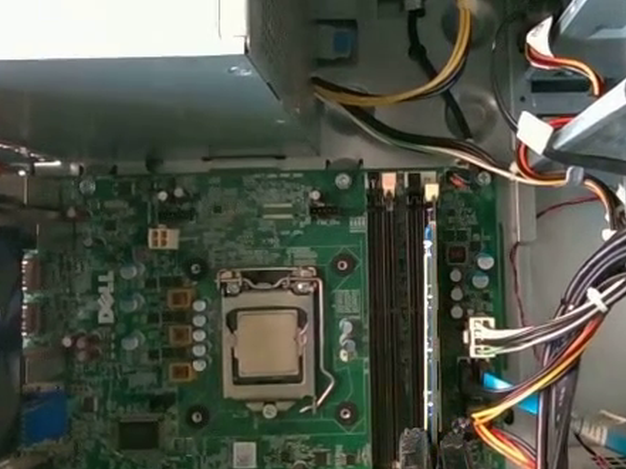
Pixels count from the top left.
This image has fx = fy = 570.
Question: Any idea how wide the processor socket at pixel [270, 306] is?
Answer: 5 centimetres

